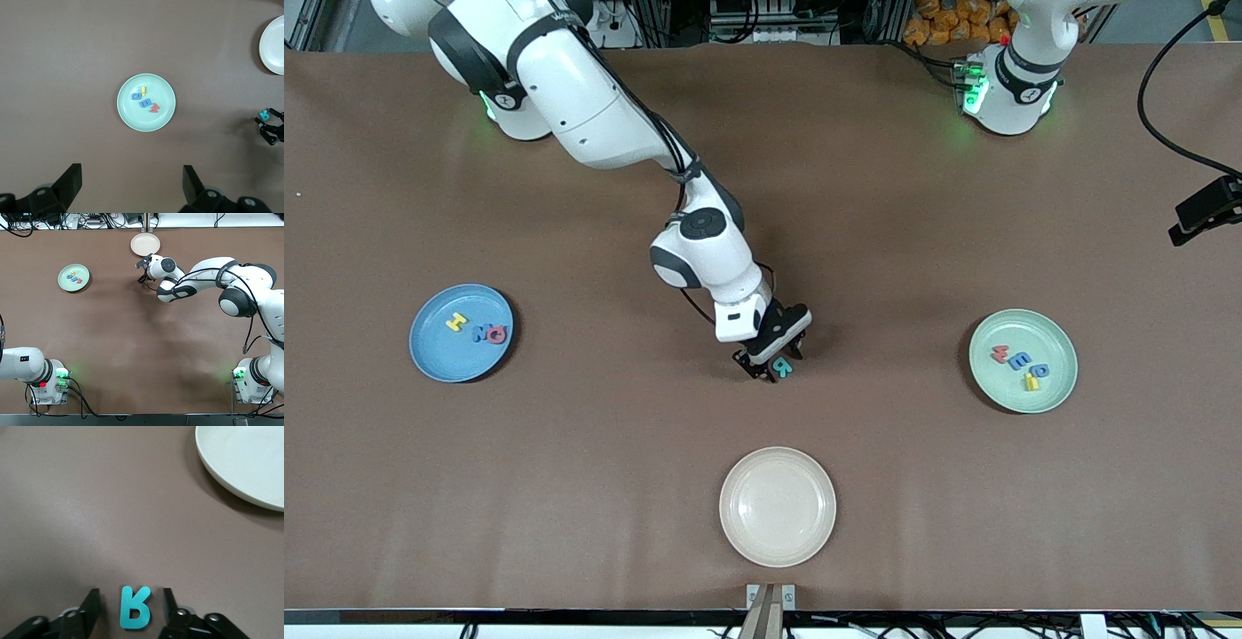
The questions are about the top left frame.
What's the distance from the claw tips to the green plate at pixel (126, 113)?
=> Approximately 446 mm.
